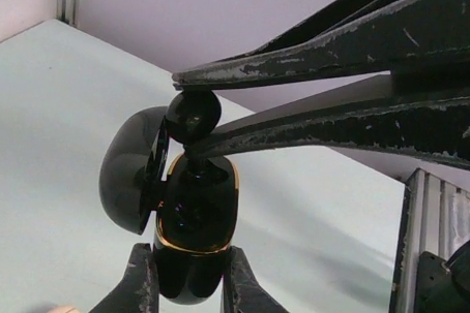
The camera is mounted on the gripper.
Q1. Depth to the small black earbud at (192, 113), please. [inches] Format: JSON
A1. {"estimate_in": 5.1}

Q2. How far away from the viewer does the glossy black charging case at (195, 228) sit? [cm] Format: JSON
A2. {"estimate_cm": 12.5}

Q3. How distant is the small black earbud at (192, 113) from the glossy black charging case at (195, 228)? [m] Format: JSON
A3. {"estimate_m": 0.034}

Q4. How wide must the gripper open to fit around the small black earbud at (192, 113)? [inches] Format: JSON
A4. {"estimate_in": 0.7}

